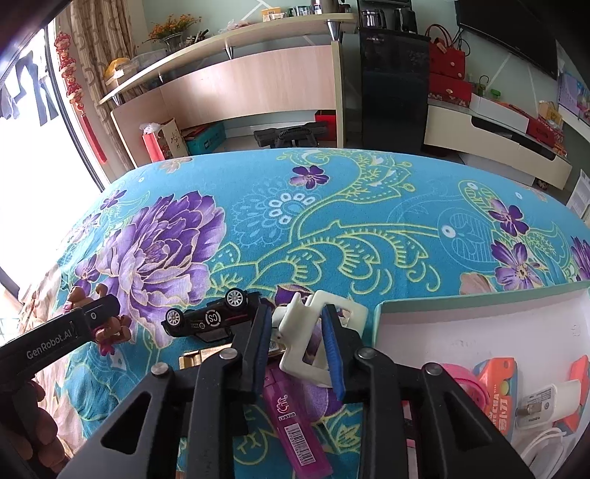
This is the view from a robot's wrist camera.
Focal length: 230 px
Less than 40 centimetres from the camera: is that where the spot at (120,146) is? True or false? False
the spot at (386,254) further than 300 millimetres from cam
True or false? False
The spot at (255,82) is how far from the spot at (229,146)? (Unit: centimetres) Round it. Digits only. 51
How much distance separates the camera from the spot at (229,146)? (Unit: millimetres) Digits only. 1400
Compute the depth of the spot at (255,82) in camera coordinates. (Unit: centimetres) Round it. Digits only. 101
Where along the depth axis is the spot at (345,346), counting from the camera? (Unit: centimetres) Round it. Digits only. 9
